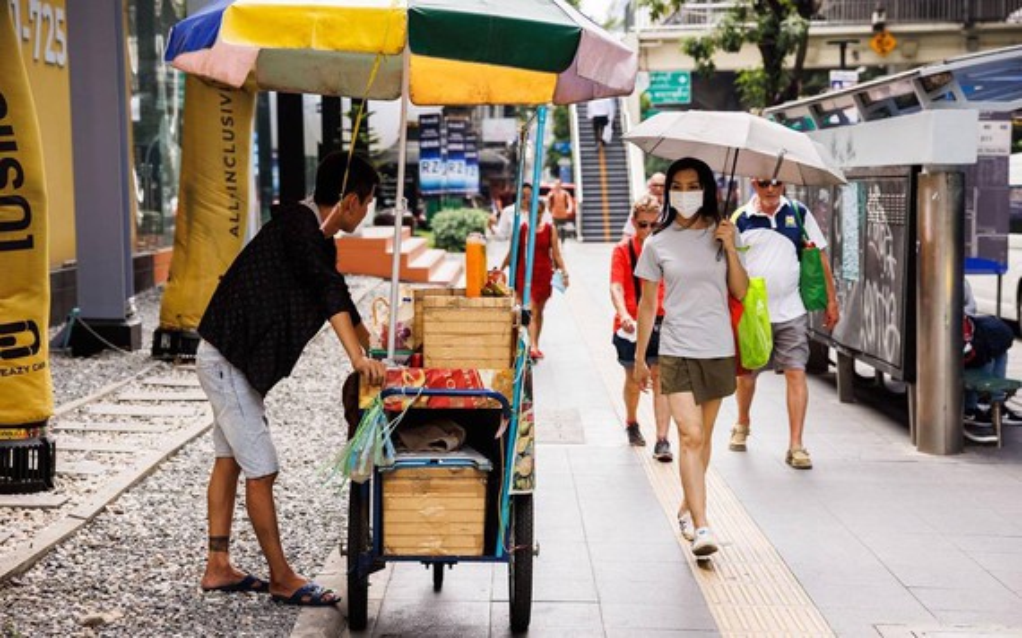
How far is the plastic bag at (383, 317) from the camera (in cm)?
547.7
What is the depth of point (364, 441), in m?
5.08
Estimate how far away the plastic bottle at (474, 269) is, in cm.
569.9
